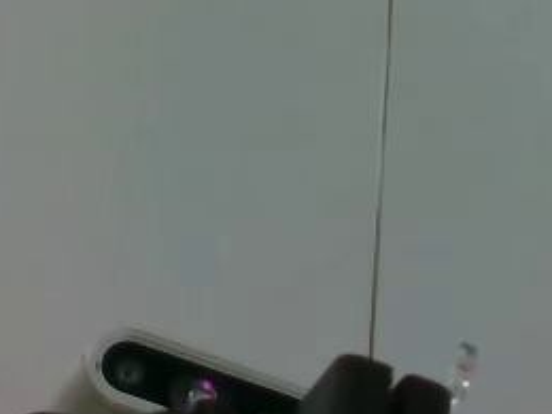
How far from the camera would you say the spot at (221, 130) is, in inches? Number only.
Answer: 28.5
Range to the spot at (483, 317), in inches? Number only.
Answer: 28.4
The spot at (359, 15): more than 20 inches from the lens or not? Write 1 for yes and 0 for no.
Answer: 1
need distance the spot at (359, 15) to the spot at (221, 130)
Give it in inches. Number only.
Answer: 4.0
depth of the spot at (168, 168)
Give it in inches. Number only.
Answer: 28.5
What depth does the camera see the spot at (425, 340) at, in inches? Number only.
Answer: 28.4
